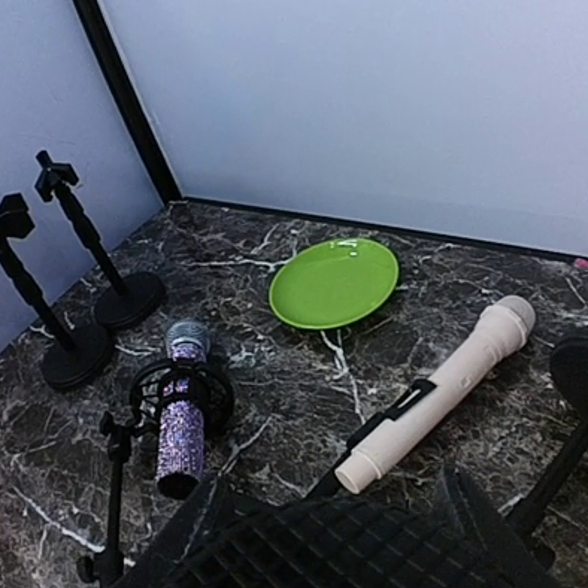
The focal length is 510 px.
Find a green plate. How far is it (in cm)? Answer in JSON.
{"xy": [338, 281], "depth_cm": 59.2}
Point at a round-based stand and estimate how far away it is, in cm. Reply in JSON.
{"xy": [118, 311], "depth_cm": 64.5}
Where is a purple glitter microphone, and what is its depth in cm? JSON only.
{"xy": [188, 341], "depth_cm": 51.3}
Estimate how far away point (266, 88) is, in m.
0.666
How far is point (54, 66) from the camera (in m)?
0.727
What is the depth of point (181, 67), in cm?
73.5
